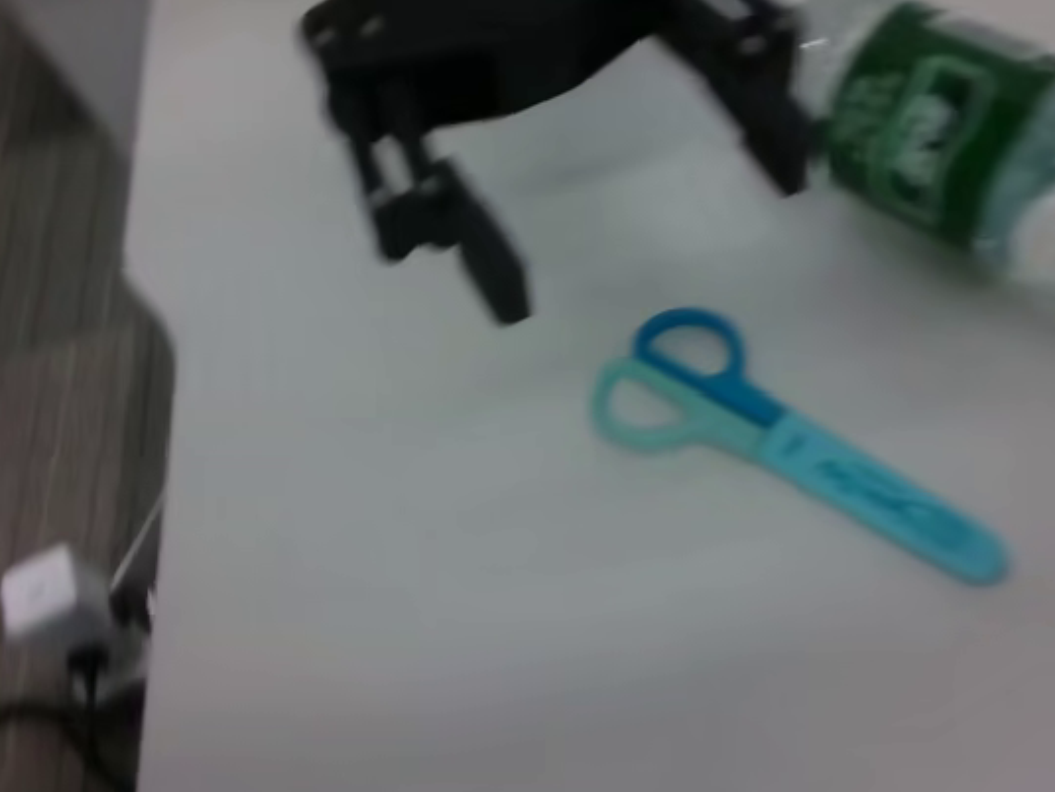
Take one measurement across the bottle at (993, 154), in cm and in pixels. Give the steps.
Physical size: about 5.6 cm
Endpoints: (958, 246), (1035, 48)
Size in pixels = sqrt((1035 - 958)^2 + (246 - 48)^2) = 212 px
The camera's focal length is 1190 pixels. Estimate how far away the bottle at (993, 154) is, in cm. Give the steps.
Distance = focal length * physical size / size in pixels = 1190 * 5.6 / 212 = 31.4 cm
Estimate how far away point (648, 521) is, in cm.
33.3
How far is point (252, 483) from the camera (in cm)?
37.1
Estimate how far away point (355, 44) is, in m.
0.276
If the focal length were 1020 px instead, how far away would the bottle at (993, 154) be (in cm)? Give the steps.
Distance = focal length * physical size / size in pixels = 1020 * 5.6 / 212 = 26.9 cm
